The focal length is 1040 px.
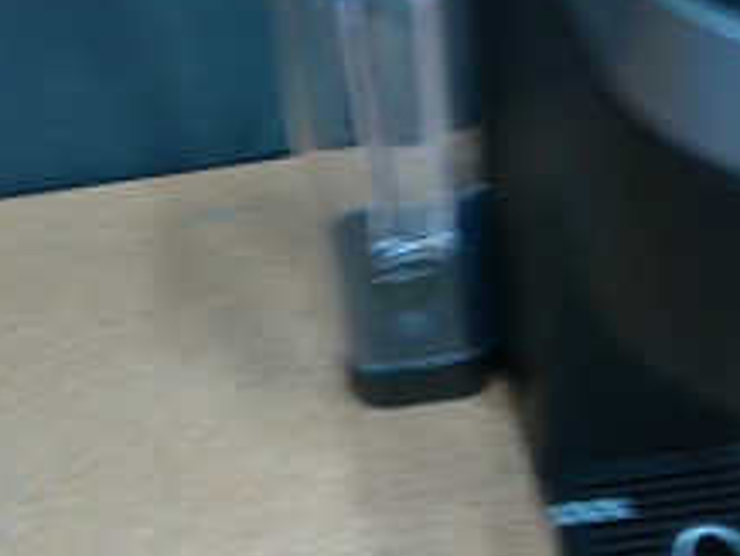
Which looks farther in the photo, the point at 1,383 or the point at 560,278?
the point at 1,383

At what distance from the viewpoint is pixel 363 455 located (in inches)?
19.88

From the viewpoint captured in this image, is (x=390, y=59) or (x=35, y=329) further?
(x=35, y=329)

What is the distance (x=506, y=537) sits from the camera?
469 mm

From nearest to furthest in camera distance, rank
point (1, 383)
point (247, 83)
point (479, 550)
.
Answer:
point (479, 550), point (1, 383), point (247, 83)

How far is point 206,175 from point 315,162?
25.9cm

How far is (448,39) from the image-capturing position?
1.252ft

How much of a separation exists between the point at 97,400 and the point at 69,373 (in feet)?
0.086

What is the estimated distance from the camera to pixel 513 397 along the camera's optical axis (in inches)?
19.96

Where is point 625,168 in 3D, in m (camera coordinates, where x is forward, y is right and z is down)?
(0.258, 0.063, -0.027)

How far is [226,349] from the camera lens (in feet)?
1.830

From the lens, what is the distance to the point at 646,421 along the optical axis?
43.7cm

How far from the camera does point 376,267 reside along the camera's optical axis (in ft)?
1.518

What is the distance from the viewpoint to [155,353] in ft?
1.836

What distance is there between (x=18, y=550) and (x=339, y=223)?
212mm

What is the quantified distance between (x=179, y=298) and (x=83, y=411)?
3.33 inches

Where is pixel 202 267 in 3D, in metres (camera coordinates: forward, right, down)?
(0.602, -0.096, -0.006)

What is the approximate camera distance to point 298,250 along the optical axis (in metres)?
0.606

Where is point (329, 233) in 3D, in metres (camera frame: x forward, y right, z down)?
(0.452, -0.018, -0.019)

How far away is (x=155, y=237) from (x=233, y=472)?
0.179 m

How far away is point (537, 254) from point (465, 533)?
0.502 feet

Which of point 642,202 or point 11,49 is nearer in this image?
point 642,202

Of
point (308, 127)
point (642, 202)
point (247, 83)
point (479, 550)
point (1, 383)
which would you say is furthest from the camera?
point (247, 83)
